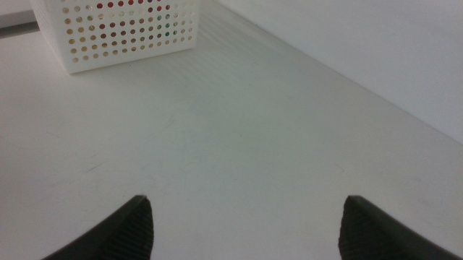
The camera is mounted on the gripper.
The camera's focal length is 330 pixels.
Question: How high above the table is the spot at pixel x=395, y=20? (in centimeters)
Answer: ~13.5 centimeters

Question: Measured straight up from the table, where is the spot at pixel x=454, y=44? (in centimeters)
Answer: ~13.9 centimeters

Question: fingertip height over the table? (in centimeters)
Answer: ~22.3 centimeters

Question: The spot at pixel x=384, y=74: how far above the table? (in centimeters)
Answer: ~4.3 centimeters

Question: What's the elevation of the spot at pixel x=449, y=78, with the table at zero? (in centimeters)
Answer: ~8.8 centimeters

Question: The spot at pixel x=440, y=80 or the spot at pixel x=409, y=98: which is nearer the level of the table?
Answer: the spot at pixel x=409, y=98

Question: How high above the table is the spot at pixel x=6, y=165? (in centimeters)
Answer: ~0.0 centimeters

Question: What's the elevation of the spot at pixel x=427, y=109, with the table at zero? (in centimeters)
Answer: ~2.5 centimeters

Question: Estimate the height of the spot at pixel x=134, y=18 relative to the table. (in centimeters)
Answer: ~8.6 centimeters

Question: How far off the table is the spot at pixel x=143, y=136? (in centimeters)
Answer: ~0.0 centimeters

